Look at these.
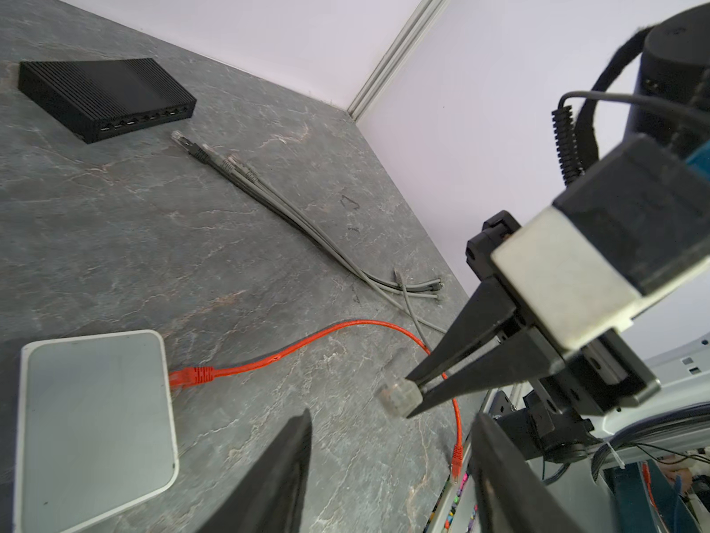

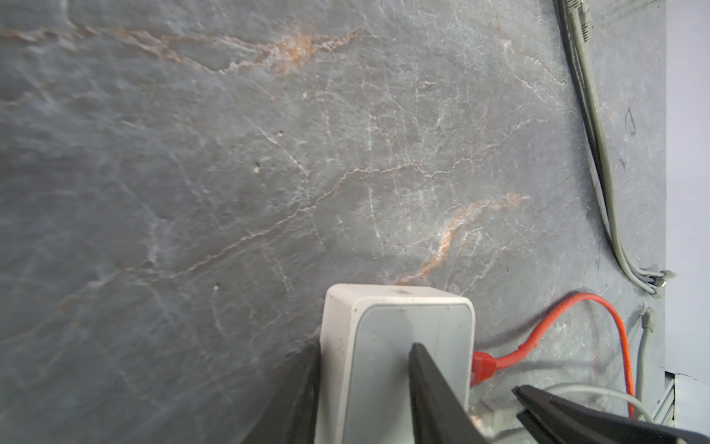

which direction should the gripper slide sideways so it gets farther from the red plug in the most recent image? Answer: left
